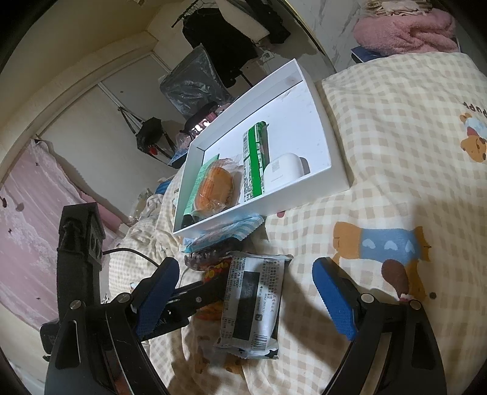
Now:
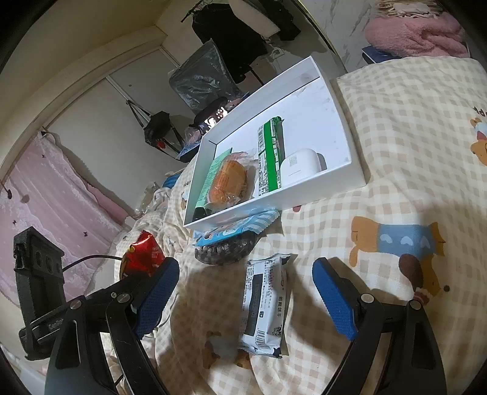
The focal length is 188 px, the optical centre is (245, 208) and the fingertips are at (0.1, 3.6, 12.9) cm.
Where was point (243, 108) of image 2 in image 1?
[229, 113]
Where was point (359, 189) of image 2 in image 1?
[342, 193]
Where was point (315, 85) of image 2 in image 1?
[299, 88]
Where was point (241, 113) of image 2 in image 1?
[228, 119]
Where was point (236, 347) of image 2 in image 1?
[225, 351]
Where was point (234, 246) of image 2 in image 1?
[220, 253]
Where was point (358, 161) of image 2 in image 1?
[341, 164]
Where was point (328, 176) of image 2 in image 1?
[310, 180]
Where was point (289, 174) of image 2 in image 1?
[272, 180]
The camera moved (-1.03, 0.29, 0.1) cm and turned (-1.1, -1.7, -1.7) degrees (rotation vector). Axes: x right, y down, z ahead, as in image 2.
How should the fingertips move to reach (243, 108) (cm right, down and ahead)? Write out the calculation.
Same point in image 1: (229, 113)
Lens distortion: too large to triangulate
Depth: about 28.1 cm
Right of the camera: about -0.4 cm
Down from the camera: about -16.7 cm
From the fingertips = (right, down, depth) - fingertips = (-0.4, -16.7, 28.1) - (0.1, 3.6, 12.9) = (-0.5, -20.3, 15.2) cm
Between the fingers? no
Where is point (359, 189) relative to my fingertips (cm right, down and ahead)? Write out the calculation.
Same point in image 1: (342, 193)
Lens distortion: too large to triangulate
Depth: about 12.3 cm
Right of the camera: about 8.6 cm
Down from the camera: about -1.4 cm
From the fingertips = (right, down, depth) - fingertips = (8.6, -1.4, 12.3) - (0.1, 3.6, 12.9) = (8.5, -5.0, -0.6) cm
Between the fingers? no
